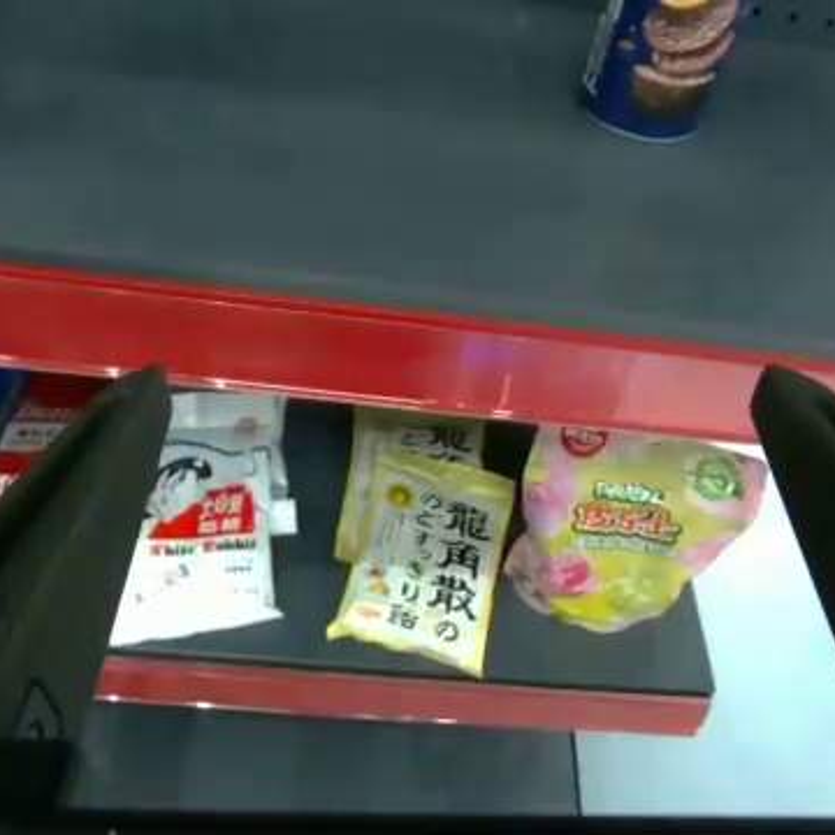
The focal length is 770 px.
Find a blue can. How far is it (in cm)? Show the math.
Pixel: (657, 59)
Edges: (593, 40), (715, 77)
Apparent size = √((715 - 593)² + (77 - 40)²) = 127 px
Actual size ≈ 6.2 cm
Distance = focal length · actual size / apparent size = 770 · 6.2 / 127 = 37.6 cm
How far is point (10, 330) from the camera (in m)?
0.286
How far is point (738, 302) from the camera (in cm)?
31.9
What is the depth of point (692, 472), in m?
0.571
